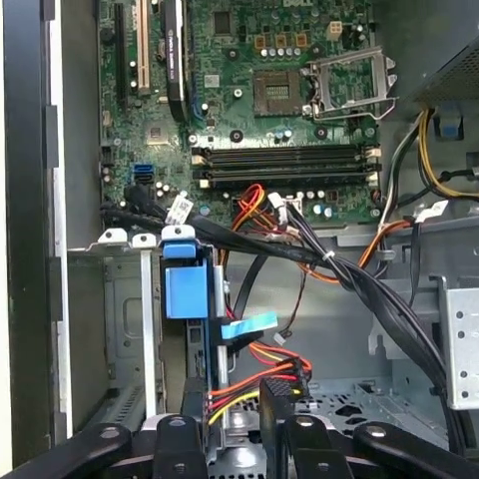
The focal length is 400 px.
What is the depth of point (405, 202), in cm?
35.2
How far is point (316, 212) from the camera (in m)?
0.338
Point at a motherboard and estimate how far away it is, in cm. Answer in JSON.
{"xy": [227, 95], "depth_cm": 35.0}
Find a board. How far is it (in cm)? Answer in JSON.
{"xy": [232, 32], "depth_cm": 35.3}
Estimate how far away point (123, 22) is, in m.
0.350
